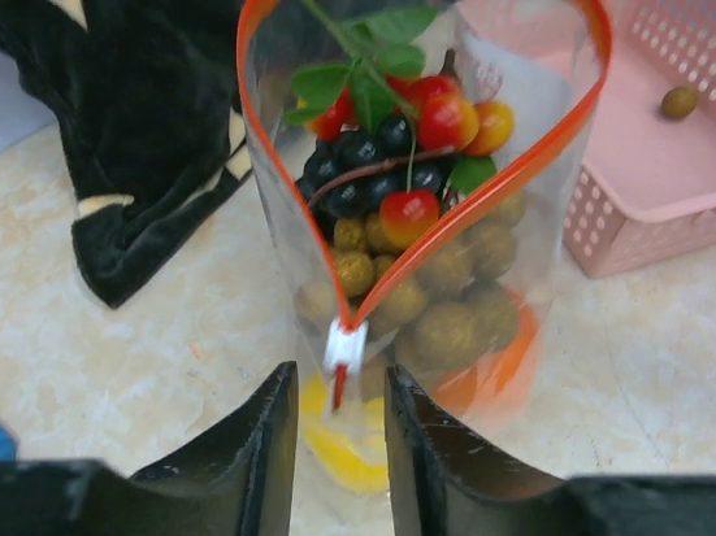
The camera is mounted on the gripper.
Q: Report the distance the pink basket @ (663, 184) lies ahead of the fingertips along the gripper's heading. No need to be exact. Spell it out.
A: two hundred seventy-nine millimetres
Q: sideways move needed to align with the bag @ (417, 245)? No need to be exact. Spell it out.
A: twenty-three millimetres to the right
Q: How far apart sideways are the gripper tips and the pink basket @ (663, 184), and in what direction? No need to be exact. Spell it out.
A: two hundred seventy-one millimetres to the right
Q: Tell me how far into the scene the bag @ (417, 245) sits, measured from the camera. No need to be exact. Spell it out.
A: one hundred fifty-seven millimetres
